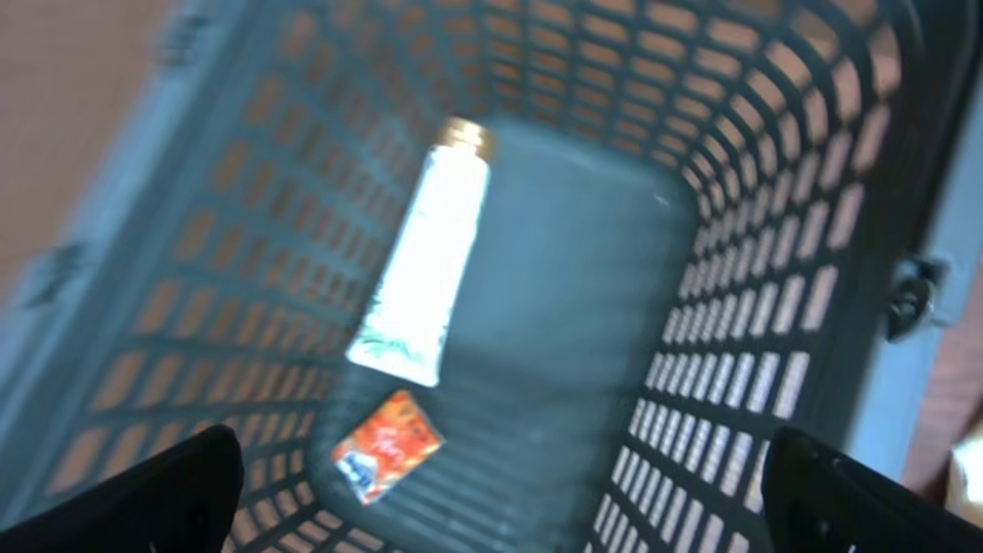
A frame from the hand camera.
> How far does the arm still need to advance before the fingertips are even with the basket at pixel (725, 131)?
252 millimeters
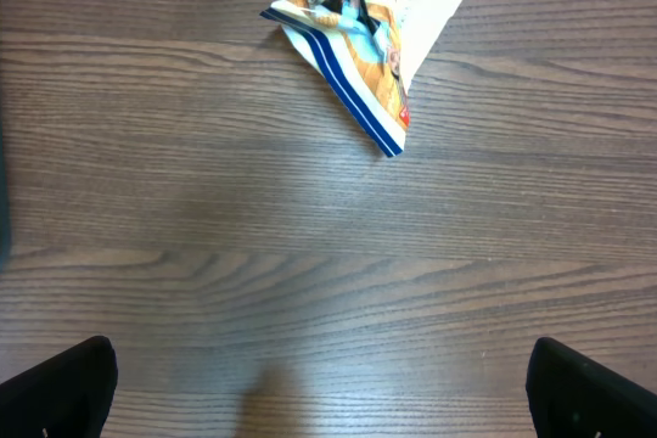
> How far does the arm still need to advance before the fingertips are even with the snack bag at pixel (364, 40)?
198 millimeters
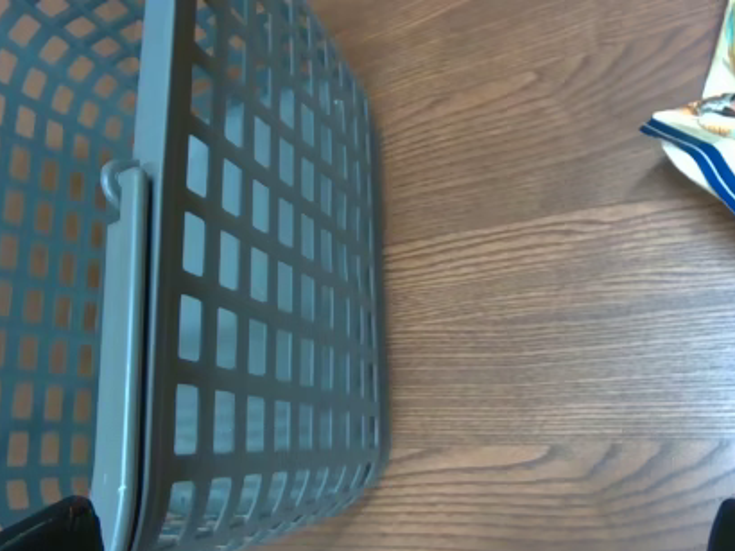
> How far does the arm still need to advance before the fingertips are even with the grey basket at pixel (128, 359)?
92 millimeters
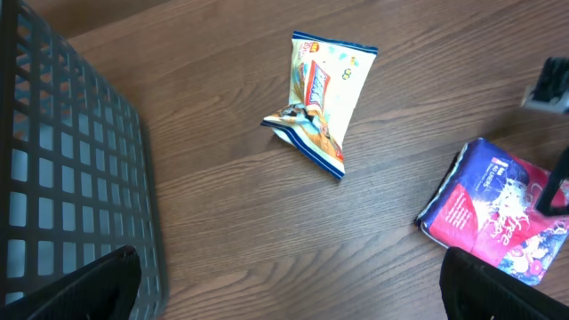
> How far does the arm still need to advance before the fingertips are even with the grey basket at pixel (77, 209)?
150 millimeters
